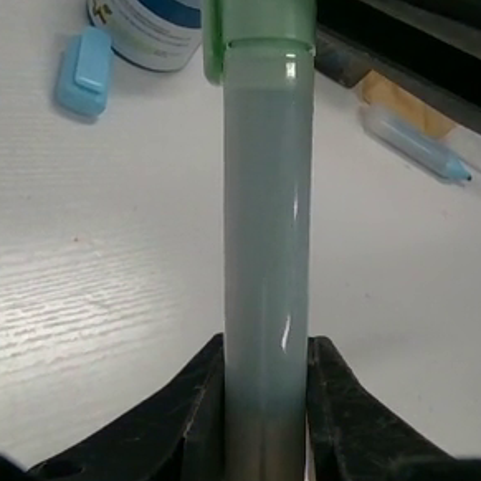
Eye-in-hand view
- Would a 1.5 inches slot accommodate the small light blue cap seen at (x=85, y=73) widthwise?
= yes
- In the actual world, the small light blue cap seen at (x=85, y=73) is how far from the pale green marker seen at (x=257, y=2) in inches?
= 9.3
